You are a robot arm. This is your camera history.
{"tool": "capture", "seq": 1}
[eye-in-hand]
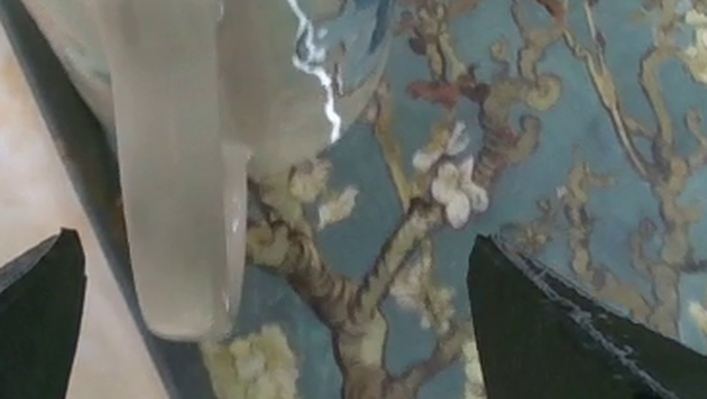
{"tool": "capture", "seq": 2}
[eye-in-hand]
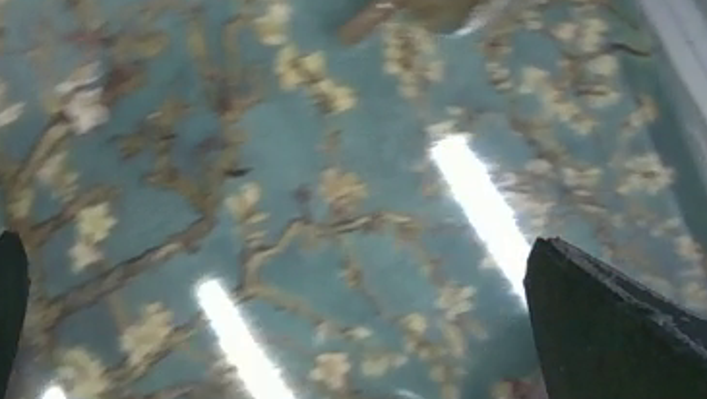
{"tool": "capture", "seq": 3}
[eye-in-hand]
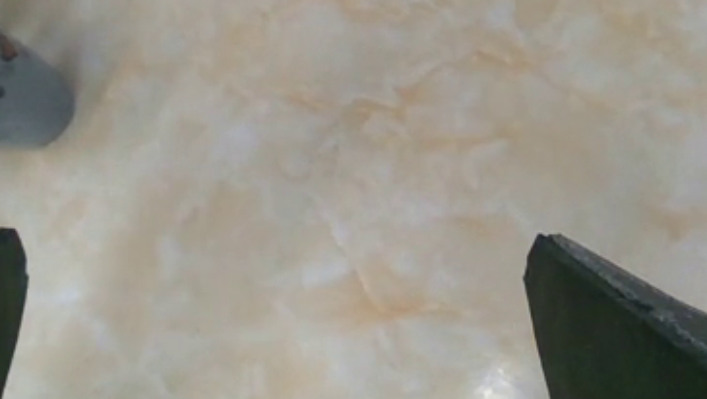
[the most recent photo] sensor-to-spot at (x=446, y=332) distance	15.0 inches
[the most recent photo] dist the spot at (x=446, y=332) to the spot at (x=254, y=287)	3.8 inches
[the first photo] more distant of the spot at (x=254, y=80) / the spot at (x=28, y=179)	The spot at (x=28, y=179)
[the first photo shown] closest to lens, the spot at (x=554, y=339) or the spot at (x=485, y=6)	The spot at (x=554, y=339)
